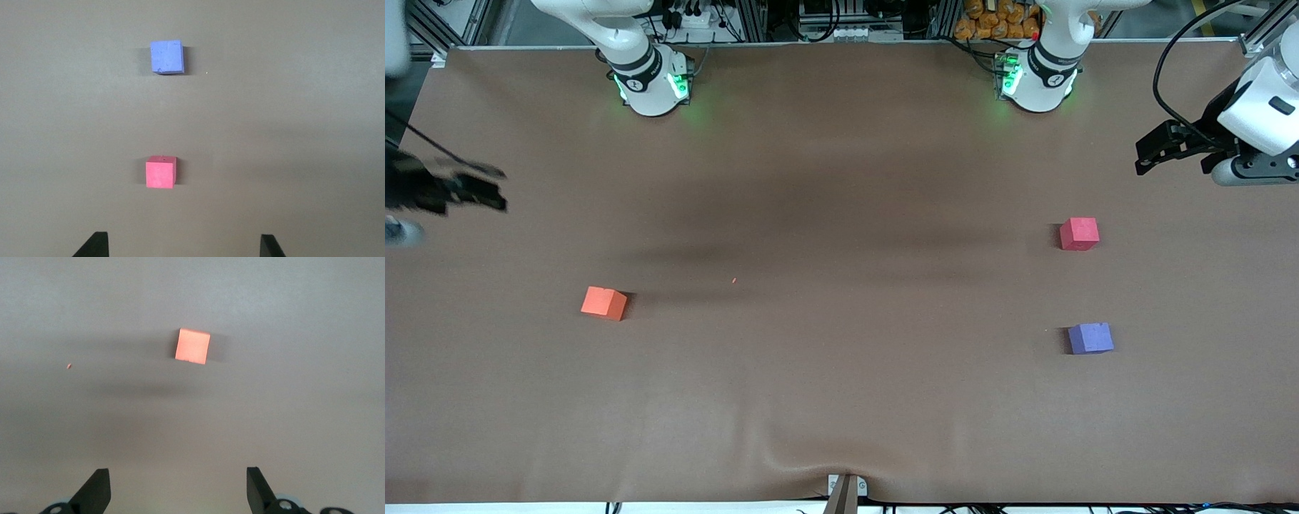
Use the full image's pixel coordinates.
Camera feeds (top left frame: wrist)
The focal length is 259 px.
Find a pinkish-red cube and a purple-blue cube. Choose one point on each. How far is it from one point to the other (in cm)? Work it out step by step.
Pinkish-red cube: at (161, 172), depth ≈ 56.7 cm
Purple-blue cube: at (166, 57), depth ≈ 51.6 cm
Gap across the image ≈ 23.6 cm
Depth gap = 56.7 − 51.6 = 5.1 cm
Straight-line distance = √(gap across the image² + depth gap²) = √(23.6² + 5.1²) = 24.1 cm
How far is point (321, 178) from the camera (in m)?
0.62
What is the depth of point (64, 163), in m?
0.63
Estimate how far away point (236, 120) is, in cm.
60.0
